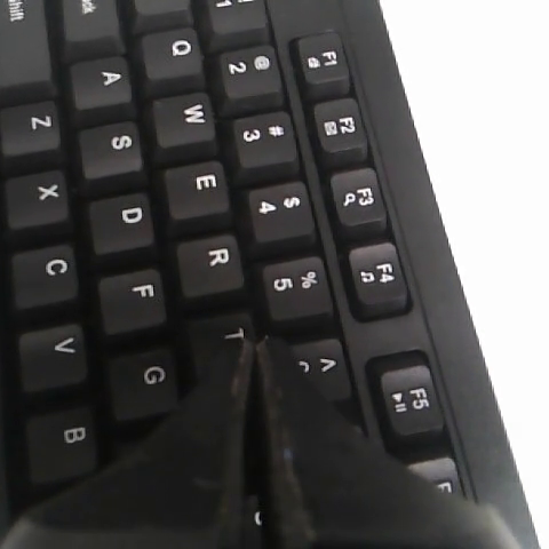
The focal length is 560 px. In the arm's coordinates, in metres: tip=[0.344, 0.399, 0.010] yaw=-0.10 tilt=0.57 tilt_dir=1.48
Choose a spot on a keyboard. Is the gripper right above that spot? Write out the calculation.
Keyboard: at (151, 183)
Where the gripper would land: (252, 409)
Offset right in the image ≈ -0.025 m
Offset up in the image ≈ 0.053 m
Image right, in the arm's axes = (cos(yaw), sin(yaw)) = (cos(-0.10), sin(-0.10)) = (0.995, -0.100)
Image up, in the arm's axes = (-sin(yaw), cos(yaw)) = (0.100, 0.995)
Move = offset right × image right + offset up × image up = -0.025 × (0.995, -0.100) + 0.053 × (0.100, 0.995) = (-0.020, 0.055) m
Goal = tip + move = (0.344, 0.399) + (-0.020, 0.055) = (0.324, 0.454) m
Length of the move = √((-0.020)² + 0.055²) = 0.059 m
Lined up (within 0.02 m)? 0.059 ≥ 0.02, so no
